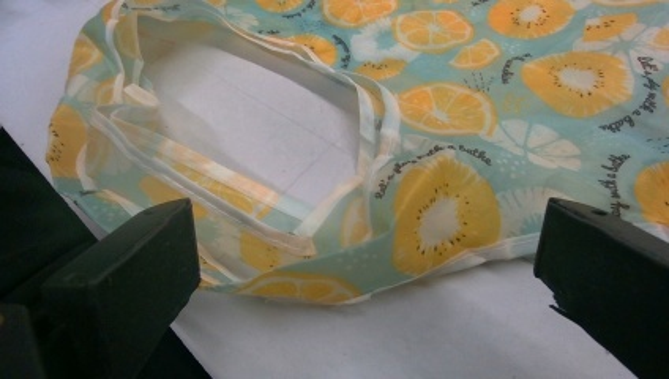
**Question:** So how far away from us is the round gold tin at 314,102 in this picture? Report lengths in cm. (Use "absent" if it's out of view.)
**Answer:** absent

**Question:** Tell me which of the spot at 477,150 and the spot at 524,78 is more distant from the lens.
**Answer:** The spot at 524,78.

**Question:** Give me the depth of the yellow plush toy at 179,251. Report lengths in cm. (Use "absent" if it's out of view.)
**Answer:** absent

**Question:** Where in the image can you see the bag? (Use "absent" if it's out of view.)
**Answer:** 441,135

